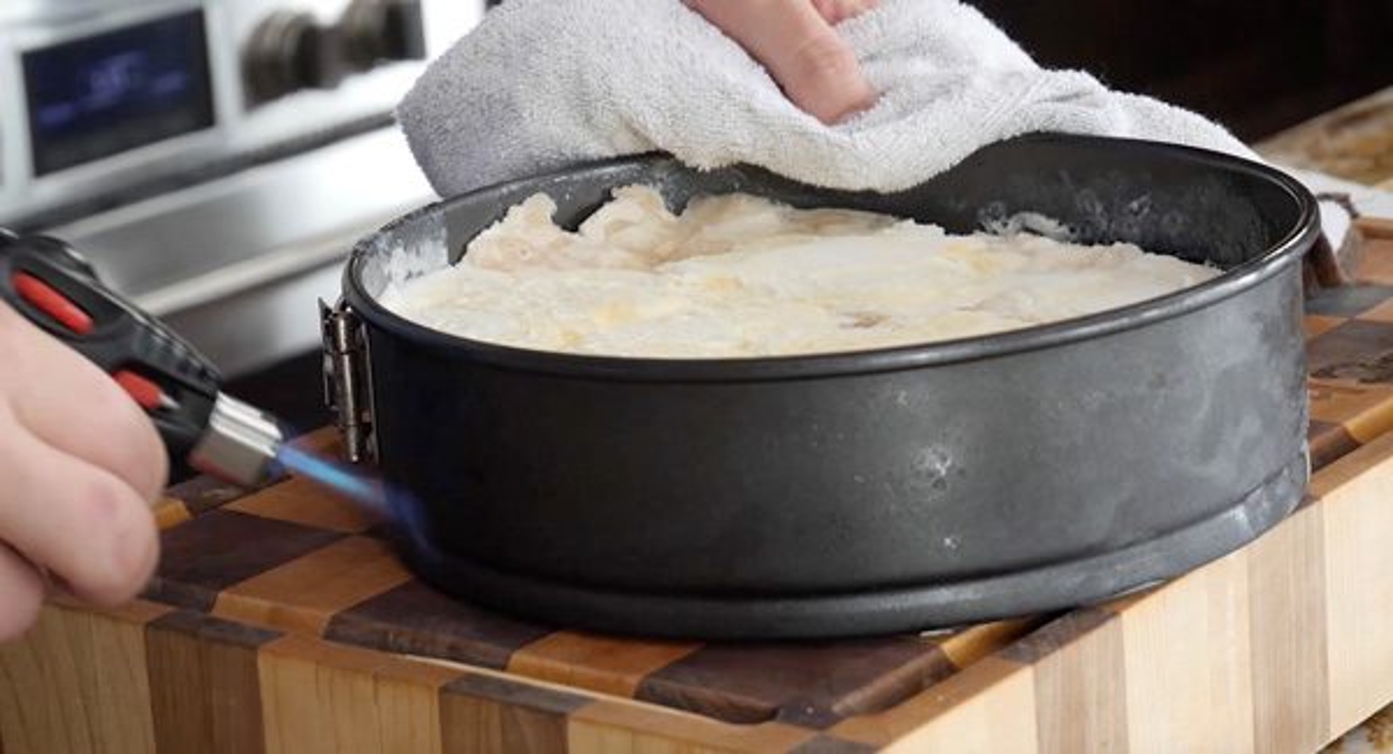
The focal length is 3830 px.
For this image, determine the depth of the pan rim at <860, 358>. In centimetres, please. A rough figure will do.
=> I'd estimate 87 cm.
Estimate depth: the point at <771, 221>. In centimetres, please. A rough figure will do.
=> The point at <771, 221> sits about 109 cm away.
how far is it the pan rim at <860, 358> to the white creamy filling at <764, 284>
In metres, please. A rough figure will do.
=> ~0.15 m
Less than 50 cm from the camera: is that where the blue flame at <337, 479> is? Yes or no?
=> no
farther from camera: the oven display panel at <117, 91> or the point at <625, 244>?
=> The farther one is the oven display panel at <117, 91>.
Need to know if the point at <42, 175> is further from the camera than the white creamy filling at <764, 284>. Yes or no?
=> yes
